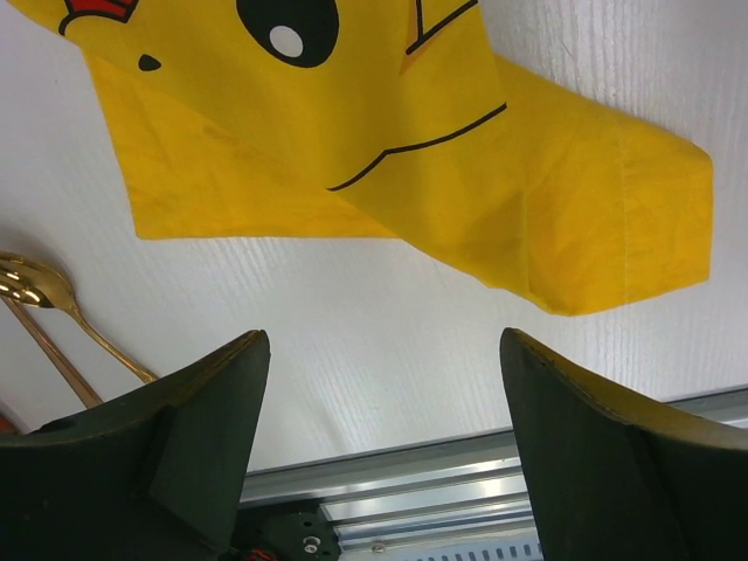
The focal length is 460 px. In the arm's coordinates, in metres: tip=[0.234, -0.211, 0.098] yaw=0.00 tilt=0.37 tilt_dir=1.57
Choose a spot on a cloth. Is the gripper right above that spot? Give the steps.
Cloth: at (554, 198)
Going straight down, the gripper lands at: (384, 238)
Error right in the picture ≈ 0.073 m
Error up in the picture ≈ 0.025 m
Picture right, in the arm's axes = (cos(yaw), sin(yaw)) = (cos(0.00), sin(0.00)) = (1.000, 0.000)
Picture up, in the arm's axes = (-sin(yaw), cos(yaw)) = (0.000, 1.000)
Move = error right × picture right + error up × picture up = 0.073 × (1.000, 0.000) + 0.025 × (0.000, 1.000) = (0.073, 0.025) m
New position = tip + move = (0.234, -0.211) + (0.073, 0.025) = (0.307, -0.186) m
Length of the move = √(0.073² + 0.025²) = 0.077 m
Lined up (within 0.02 m)? 0.077 ≥ 0.02, so no
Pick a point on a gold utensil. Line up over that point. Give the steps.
Gold utensil: at (29, 283)
Going straight down, the gripper lands at: (384, 238)
Error right in the picture ≈ -0.180 m
Error up in the picture ≈ -0.020 m
Picture right, in the arm's axes = (cos(yaw), sin(yaw)) = (cos(0.00), sin(0.00)) = (1.000, 0.000)
Picture up, in the arm's axes = (-sin(yaw), cos(yaw)) = (0.000, 1.000)
Move = error right × picture right + error up × picture up = -0.180 × (1.000, 0.000) + (-0.020) × (0.000, 1.000) = (-0.180, -0.020) m
New position = tip + move = (0.234, -0.211) + (-0.180, -0.020) = (0.054, -0.231) m
Length of the move = √((-0.180)² + (-0.020)²) = 0.181 m
Lined up before moving (within 0.02 m)? 0.181 ≥ 0.02, so no
